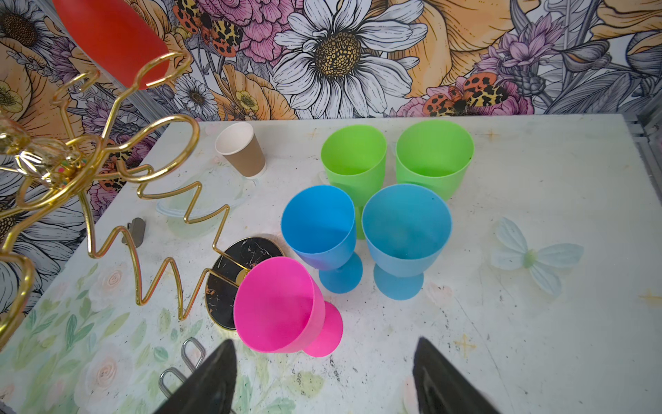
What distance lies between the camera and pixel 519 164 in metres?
0.411

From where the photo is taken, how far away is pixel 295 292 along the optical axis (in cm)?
29.4

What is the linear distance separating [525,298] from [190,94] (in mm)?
877

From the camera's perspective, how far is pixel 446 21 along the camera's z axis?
390mm

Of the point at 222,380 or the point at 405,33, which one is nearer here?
the point at 222,380

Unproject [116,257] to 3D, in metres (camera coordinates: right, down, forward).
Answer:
(-0.475, 0.081, 0.528)

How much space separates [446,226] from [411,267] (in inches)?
2.02

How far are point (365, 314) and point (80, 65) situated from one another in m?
0.883

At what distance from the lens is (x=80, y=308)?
0.483 m

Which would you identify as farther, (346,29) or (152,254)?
(152,254)

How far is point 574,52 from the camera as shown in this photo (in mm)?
382

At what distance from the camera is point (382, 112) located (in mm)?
561

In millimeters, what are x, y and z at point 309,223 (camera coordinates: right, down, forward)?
(-20, 5, 305)

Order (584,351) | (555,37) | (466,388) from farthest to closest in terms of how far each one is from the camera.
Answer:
(555,37), (584,351), (466,388)

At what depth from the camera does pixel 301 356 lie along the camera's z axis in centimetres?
34.5

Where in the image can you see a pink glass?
(283, 304)

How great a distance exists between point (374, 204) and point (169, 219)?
1.671ft

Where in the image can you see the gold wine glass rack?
[107, 150]

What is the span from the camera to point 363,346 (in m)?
0.333
